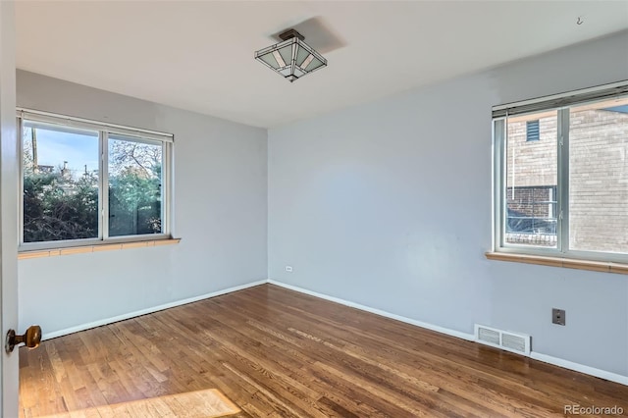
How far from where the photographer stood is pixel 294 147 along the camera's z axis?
4.36 meters

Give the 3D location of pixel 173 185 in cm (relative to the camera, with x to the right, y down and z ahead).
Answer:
(-177, -29, 366)

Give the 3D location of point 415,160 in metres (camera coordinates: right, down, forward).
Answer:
(1.09, -0.52, 3.12)

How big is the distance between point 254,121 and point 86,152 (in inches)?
81.0

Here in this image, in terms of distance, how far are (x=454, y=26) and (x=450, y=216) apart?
5.42 feet

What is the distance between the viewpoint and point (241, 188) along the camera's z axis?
14.4ft

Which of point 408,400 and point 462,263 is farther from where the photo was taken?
point 462,263

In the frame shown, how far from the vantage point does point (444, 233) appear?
2941 millimetres

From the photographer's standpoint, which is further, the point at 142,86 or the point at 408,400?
the point at 142,86

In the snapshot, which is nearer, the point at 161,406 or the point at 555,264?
the point at 161,406

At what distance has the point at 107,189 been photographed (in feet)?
10.5

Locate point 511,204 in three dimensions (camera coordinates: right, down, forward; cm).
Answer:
(180, -4, 265)

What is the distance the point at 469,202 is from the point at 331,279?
1.96 m

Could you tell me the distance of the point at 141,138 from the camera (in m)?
3.48

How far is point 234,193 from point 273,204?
0.68 metres

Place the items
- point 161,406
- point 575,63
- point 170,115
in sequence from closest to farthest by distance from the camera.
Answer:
point 161,406, point 575,63, point 170,115

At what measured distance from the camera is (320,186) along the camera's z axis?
13.3 ft

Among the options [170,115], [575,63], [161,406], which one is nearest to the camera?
[161,406]

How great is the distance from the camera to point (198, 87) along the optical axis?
9.97 feet

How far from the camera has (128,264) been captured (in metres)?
3.30

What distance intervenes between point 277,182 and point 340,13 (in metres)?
3.00

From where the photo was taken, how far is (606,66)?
2.14m

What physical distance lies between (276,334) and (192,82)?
8.66 feet
